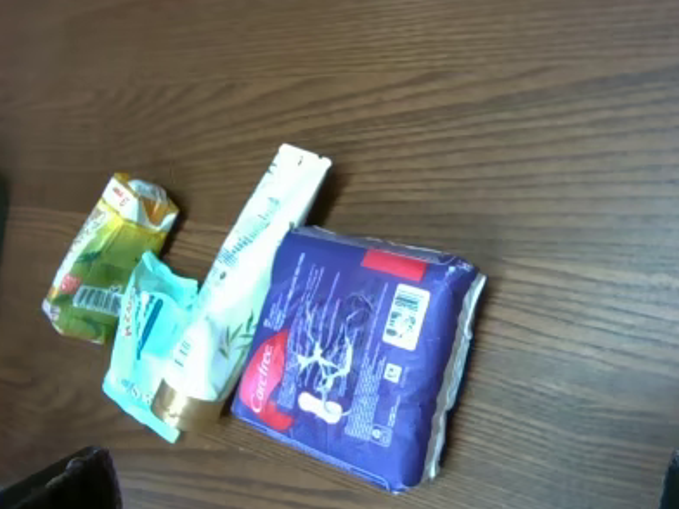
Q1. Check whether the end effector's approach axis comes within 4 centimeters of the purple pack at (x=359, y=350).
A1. no

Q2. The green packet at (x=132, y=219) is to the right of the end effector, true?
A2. no

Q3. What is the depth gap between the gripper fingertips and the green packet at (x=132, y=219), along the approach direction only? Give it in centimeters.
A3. 34 centimeters

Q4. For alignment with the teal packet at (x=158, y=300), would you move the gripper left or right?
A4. left

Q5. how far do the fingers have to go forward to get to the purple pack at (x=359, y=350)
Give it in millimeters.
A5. 190 millimeters

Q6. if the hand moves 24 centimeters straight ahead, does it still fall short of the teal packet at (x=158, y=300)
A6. yes

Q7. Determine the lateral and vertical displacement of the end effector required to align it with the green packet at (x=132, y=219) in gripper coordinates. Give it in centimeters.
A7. left 20 centimeters; down 7 centimeters

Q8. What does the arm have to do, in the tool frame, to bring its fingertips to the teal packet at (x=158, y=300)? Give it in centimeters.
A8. left 18 centimeters; down 13 centimeters; forward 31 centimeters

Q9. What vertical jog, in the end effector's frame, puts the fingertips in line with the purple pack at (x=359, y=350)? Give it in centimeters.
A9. down 10 centimeters

